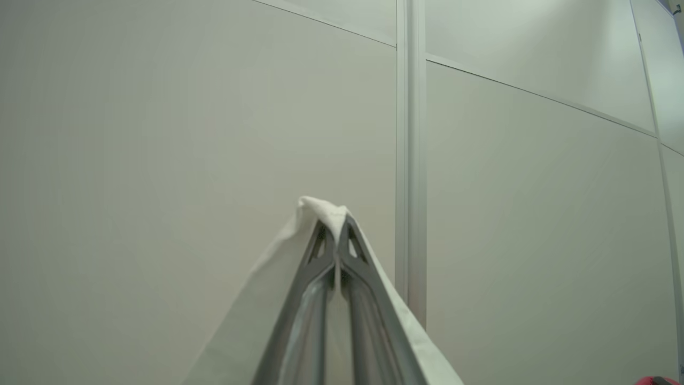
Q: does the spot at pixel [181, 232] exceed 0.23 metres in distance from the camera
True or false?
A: True
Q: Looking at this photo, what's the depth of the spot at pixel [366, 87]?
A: About 0.428 metres
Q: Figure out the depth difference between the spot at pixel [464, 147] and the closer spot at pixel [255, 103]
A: About 0.153 metres
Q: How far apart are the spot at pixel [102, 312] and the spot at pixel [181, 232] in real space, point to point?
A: About 0.129 metres
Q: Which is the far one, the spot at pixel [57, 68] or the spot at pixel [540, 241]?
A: The spot at pixel [540, 241]
